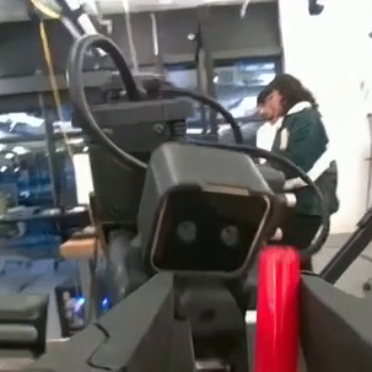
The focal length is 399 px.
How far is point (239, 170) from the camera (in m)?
0.15
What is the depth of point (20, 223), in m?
4.14
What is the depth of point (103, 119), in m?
0.21
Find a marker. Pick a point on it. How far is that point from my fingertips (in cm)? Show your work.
Where the fingertips would meet: pixel (237, 293), depth ≈ 11.0 cm
Marker: pixel (278, 330), depth ≈ 9.4 cm
Forward = object depth − fingertip depth = 9.4 − 11.0 = -1.6 cm
Right of the fingertips ≈ 0.8 cm
Down from the fingertips ≈ 0.6 cm
Total distance = √(forward² + right² + down²) = √((-1.6)² + 0.8² + 0.6²) = 1.9 cm
